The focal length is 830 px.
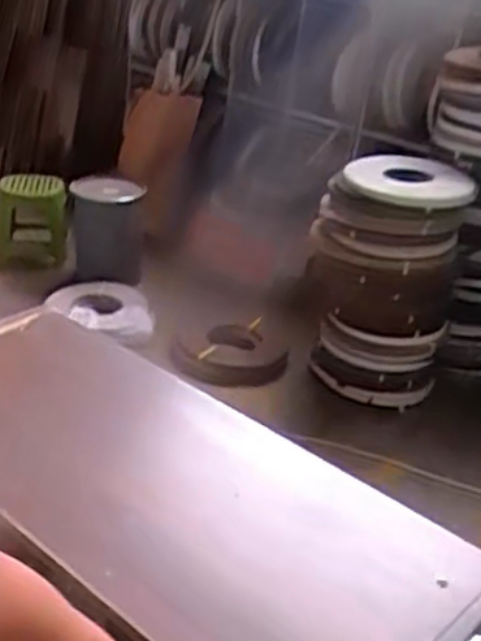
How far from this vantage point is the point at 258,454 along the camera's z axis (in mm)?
1004

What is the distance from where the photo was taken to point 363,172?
2.49 m

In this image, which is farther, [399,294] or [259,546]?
[399,294]

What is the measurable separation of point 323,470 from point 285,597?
19.3 centimetres

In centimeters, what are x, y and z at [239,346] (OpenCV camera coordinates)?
(-0.4, 9.0, 278.4)

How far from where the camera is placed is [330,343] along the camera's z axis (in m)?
2.59

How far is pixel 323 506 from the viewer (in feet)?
3.08

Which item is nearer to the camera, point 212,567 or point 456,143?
point 212,567

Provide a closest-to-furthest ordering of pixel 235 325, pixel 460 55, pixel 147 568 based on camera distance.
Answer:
pixel 147 568 < pixel 460 55 < pixel 235 325

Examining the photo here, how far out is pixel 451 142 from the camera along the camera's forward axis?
106.30 inches

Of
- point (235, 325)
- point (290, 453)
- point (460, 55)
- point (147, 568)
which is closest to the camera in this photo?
point (147, 568)

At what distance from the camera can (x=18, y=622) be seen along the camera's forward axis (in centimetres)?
39.6

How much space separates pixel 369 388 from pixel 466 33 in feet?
3.41

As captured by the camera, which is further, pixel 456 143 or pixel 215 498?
pixel 456 143

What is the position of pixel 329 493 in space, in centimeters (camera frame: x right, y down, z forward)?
(10.2, 20.0, 95.3)

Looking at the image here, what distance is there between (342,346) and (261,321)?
0.935 ft

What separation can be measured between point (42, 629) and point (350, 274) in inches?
89.24

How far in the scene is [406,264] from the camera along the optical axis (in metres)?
2.56

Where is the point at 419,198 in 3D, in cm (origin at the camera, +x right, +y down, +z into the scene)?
(49.7, -33.7, 243.8)

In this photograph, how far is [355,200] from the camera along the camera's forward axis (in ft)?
8.39

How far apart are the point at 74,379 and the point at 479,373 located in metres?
1.99

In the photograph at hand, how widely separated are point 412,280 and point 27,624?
2257 mm

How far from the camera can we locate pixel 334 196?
8.597ft
